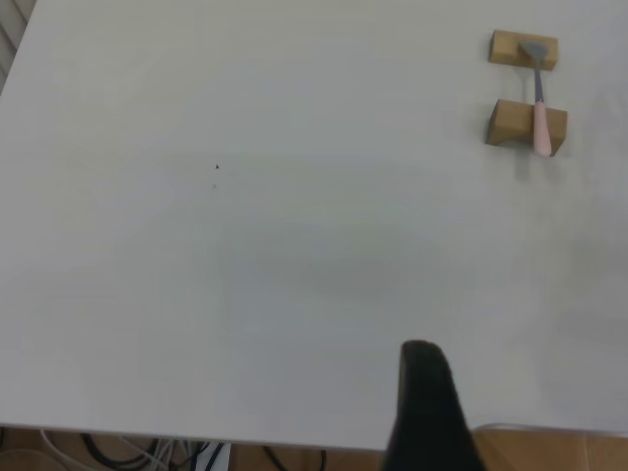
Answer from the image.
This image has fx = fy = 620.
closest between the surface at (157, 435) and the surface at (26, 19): The surface at (157, 435).
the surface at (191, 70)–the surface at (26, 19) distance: 0.201 meters.
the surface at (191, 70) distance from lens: 0.619 meters.
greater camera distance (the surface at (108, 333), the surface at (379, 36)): The surface at (379, 36).
